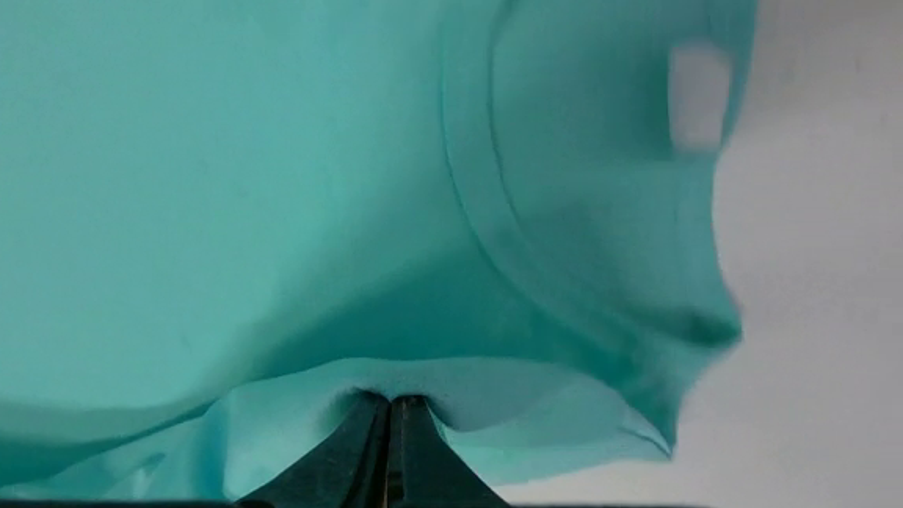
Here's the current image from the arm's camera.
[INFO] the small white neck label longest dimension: 33 millimeters
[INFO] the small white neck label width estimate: 18 millimeters
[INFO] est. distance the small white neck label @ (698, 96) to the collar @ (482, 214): 74 millimeters
